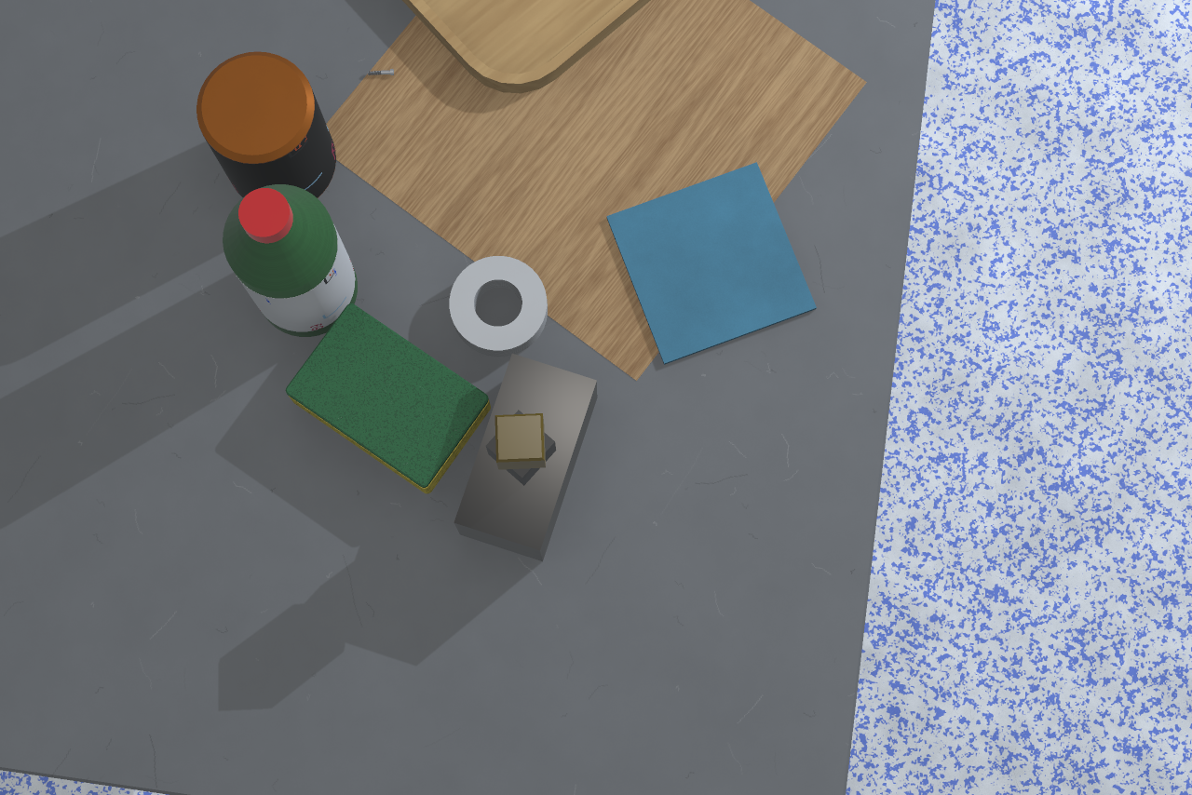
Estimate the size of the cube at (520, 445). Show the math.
Physical size: about 3.3 cm
Opposite edges: (519, 414), (521, 469)
Size in pixels = sqrt((521 - 519)^2 + (469 - 414)^2) = 55 px
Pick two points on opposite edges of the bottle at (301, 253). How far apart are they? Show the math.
Physical size: about 6.6 cm
Opposite edges: (247, 290), (337, 230)
Size in pixels = sqrt((337 - 247)^2 + (290 - 230)^2) = 108 px
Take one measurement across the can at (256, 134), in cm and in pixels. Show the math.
Physical size: about 7.1 cm
Opposite edges: (213, 152), (319, 109)
Size in pixels = sqrt((319 - 213)^2 + (152 - 109)^2) = 114 px
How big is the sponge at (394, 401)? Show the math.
Physical size: about 11.6 cm
Opposite edges: (316, 347), (462, 448)
Size in pixels = sqrt((462 - 316)^2 + (448 - 347)^2) = 178 px
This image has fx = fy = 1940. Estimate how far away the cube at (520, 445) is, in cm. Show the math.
Depth = focal length * physical size / size in pixels = 1940 * 3.3 / 55 = 116.4 cm
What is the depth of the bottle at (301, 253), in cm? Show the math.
Depth = focal length * physical size / size in pixels = 1940 * 6.6 / 108 = 118.6 cm
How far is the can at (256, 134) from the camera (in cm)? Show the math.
Depth = focal length * physical size / size in pixels = 1940 * 7.1 / 114 = 120.8 cm
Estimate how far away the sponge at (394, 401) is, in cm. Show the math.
Depth = focal length * physical size / size in pixels = 1940 * 11.6 / 178 = 126.4 cm
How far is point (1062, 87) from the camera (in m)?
2.050
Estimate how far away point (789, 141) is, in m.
1.319
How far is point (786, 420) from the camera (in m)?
1.280
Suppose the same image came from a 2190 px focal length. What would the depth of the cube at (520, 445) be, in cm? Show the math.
Depth = focal length * physical size / size in pixels = 2190 * 3.3 / 55 = 131.4 cm
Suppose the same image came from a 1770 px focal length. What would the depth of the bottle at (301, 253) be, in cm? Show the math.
Depth = focal length * physical size / size in pixels = 1770 * 6.6 / 108 = 108.2 cm
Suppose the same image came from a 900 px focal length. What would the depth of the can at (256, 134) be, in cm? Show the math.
Depth = focal length * physical size / size in pixels = 900 * 7.1 / 114 = 56.1 cm
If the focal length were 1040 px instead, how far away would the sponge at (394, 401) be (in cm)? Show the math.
Depth = focal length * physical size / size in pixels = 1040 * 11.6 / 178 = 67.8 cm
